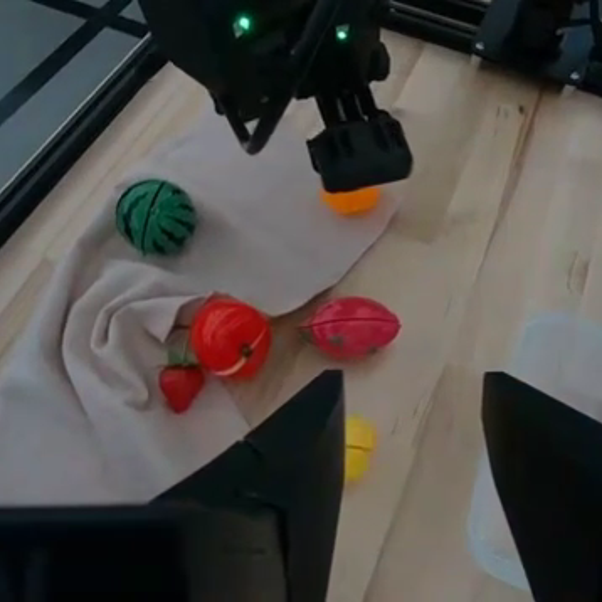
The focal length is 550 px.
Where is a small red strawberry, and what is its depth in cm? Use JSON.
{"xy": [180, 385], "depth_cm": 39.4}
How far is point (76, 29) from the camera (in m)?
1.86
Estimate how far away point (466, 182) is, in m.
0.54
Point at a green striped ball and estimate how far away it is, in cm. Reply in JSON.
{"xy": [155, 214], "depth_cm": 42.8}
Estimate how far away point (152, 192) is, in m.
0.43
